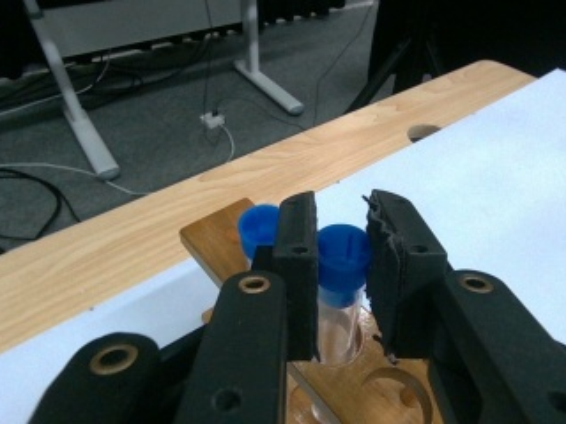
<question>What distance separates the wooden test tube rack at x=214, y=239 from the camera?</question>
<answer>About 16.1 centimeters.</answer>
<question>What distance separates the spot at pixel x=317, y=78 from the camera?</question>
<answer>About 179.1 centimeters.</answer>
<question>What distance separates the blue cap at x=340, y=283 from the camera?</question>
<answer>About 9.2 centimeters.</answer>
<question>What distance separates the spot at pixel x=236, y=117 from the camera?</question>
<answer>About 154.1 centimeters.</answer>
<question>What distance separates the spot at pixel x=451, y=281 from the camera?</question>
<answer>About 7.0 centimeters.</answer>
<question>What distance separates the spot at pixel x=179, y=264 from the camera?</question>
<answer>About 25.9 centimeters.</answer>
